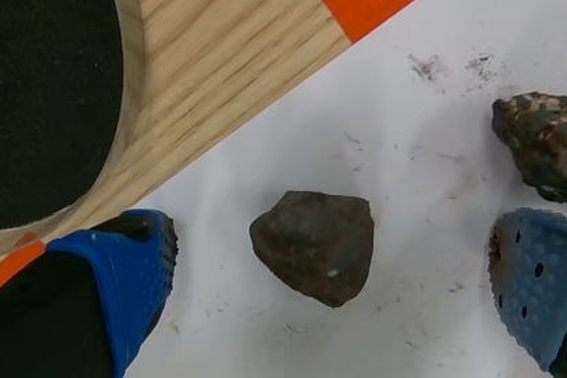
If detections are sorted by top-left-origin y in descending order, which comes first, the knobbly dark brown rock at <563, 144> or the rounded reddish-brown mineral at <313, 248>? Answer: the rounded reddish-brown mineral
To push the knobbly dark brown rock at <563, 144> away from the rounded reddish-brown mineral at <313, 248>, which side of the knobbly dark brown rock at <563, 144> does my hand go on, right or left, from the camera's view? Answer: left
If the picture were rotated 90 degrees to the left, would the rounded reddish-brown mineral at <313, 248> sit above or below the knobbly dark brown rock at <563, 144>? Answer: below
